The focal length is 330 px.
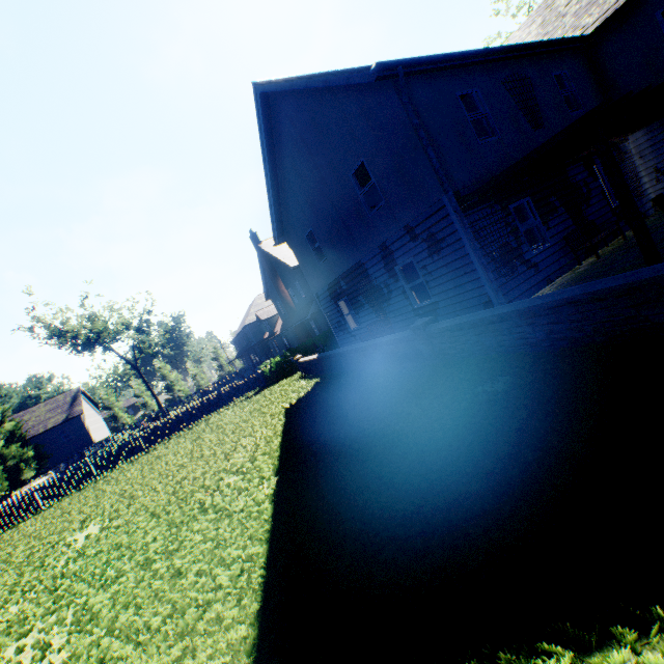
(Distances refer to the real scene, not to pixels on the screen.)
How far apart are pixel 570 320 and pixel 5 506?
23.5 meters

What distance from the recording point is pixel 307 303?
1104 inches

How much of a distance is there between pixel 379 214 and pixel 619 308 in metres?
7.89

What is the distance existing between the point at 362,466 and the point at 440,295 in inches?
279

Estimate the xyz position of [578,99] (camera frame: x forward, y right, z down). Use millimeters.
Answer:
(11828, 8779, -8298)

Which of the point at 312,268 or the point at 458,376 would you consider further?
the point at 312,268

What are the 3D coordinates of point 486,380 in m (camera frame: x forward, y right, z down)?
(5.36, 2.49, 0.78)

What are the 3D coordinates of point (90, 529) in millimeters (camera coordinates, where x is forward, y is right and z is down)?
(8562, -6221, 5097)

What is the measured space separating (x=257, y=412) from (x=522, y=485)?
36.5ft

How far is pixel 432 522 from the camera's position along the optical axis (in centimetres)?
293

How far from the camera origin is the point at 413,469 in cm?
387

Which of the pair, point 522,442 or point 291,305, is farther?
point 291,305

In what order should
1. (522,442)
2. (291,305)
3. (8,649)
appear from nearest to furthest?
(522,442) < (8,649) < (291,305)

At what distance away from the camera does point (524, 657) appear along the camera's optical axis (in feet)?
5.70

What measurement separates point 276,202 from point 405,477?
15251mm

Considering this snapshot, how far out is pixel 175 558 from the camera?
459cm

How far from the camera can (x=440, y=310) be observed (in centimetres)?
1057

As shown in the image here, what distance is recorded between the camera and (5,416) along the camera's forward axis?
1416 inches

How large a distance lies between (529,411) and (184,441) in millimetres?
14974

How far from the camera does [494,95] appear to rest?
1001 centimetres

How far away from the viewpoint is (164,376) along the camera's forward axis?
69.9 meters

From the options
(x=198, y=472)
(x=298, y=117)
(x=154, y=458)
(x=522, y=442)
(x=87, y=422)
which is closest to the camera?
(x=522, y=442)

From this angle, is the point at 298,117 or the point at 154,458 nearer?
the point at 298,117
